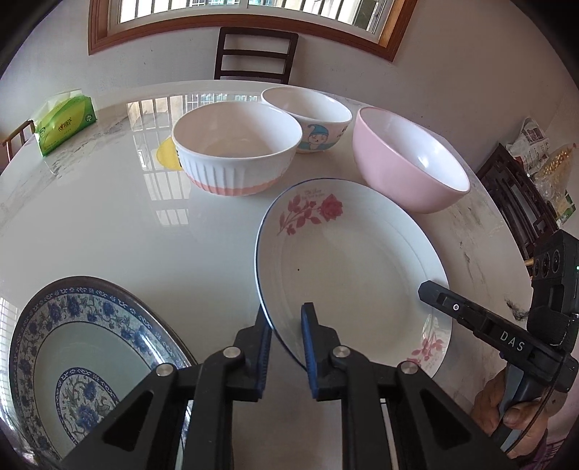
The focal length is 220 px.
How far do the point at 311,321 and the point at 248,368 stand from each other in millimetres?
39

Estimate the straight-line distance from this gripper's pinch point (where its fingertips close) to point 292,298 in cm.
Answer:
1.9

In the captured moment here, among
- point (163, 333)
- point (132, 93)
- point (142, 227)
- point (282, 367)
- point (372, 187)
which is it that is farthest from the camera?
point (132, 93)

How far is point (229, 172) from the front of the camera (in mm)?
153

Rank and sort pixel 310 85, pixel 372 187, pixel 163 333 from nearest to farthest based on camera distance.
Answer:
pixel 163 333 → pixel 372 187 → pixel 310 85

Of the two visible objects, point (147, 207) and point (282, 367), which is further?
point (147, 207)

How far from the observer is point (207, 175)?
0.509 feet

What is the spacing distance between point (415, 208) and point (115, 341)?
276 millimetres

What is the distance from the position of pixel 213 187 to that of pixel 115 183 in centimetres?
13.9

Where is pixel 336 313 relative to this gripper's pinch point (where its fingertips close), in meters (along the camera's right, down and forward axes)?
(0.037, 0.011, 0.023)

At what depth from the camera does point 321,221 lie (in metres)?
0.186

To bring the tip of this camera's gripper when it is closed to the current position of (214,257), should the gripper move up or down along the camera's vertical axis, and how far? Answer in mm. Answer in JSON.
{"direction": "up", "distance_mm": 28}

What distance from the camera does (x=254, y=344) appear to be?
0.278 feet

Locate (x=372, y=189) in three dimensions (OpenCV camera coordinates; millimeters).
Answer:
(80, -56, 189)

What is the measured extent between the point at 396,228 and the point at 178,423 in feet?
0.709

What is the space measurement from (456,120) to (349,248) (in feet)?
5.444

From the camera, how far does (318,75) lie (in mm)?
816

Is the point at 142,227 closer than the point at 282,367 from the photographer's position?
No

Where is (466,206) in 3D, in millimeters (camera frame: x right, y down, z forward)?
(349, -84, 317)

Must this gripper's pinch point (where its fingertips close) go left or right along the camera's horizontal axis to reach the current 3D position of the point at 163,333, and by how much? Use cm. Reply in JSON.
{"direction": "left", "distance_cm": 6.8}

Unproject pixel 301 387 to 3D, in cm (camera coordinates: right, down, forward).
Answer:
(1.1, 9.4, 13.1)

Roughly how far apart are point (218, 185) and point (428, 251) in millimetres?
195

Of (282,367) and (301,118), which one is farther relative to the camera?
(301,118)

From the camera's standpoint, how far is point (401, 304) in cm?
16.9

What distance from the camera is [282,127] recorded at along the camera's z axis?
0.199 meters

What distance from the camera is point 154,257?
0.520 feet

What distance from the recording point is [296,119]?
0.669 ft
